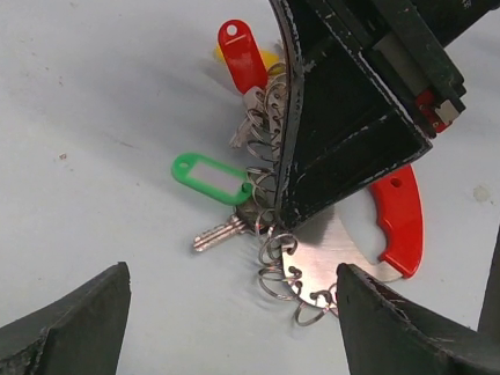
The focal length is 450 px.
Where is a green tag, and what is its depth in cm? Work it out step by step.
Pixel: (211, 177)
Endpoints: (173, 163), (251, 194)
Size in pixels = √((251 - 173)² + (194 - 163)²) = 84 px
Physical size ≈ 5.0 cm
Distance from the camera = focal length × physical size / size in pixels = 450 × 5.0 / 84 = 26.8 cm
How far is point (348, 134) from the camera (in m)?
0.201
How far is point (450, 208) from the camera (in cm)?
27.8
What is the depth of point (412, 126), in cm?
18.9
